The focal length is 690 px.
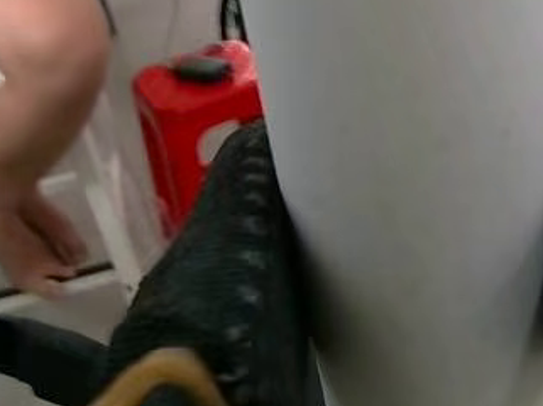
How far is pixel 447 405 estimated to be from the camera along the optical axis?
0.080 metres

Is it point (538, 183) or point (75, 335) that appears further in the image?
point (75, 335)

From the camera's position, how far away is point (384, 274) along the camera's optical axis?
0.071 meters

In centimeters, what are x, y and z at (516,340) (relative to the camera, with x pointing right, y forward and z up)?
(2.8, 7.7, -1.6)

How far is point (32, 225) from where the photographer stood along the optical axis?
980mm

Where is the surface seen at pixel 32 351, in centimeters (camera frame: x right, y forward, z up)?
(-8.3, 26.3, -5.1)

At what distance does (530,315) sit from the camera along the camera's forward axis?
0.249 ft

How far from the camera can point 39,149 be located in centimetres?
88.5

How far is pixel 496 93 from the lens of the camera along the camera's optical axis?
0.060 m

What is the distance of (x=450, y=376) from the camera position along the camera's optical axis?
0.078m

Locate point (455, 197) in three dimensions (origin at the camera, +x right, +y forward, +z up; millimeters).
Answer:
(18, 64, 1)

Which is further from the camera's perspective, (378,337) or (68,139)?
(68,139)

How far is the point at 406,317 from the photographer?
0.241 ft

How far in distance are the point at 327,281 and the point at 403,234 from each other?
0.012 metres

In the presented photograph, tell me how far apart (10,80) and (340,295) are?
84.4cm

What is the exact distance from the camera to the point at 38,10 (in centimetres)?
82.3

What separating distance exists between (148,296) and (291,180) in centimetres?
1.8

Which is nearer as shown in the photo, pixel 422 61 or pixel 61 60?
pixel 422 61

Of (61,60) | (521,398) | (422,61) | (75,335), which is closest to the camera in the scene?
(422,61)

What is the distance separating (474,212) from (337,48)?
0.069ft

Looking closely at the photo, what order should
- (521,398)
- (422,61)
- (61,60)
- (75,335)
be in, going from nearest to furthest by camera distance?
(422,61) < (521,398) < (75,335) < (61,60)

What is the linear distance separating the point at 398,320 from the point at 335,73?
2.9 centimetres
